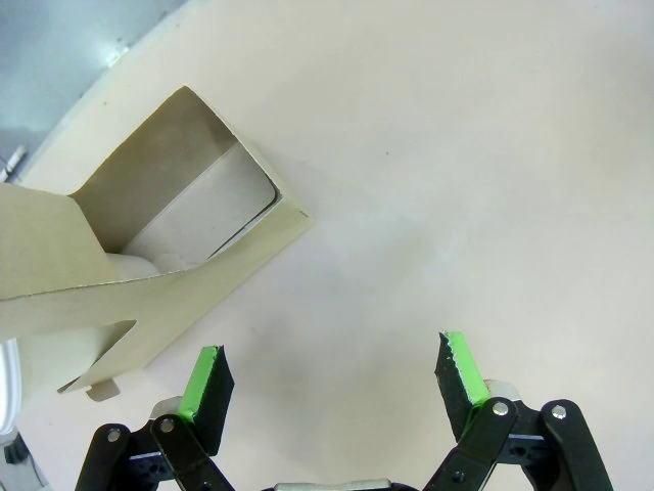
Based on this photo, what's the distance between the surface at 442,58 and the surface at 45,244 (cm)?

About 27.3 cm apart.

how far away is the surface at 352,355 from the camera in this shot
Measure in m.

The depth is 0.234 m.

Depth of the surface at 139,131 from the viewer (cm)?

Looks like 16.9 cm.

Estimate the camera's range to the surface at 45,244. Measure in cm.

That's 11.7 cm.

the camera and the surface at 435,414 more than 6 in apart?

Yes.

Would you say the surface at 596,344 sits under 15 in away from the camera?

Yes.

